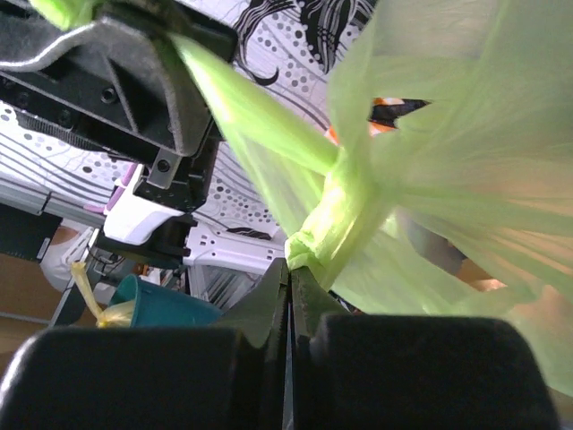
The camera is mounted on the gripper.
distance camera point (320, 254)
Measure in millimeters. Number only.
136
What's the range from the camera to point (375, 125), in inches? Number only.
27.5
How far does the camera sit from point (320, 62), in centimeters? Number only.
74.7
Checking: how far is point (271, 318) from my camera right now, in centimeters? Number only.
8.2
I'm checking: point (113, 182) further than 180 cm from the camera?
no
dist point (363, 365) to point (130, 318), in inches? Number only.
35.3
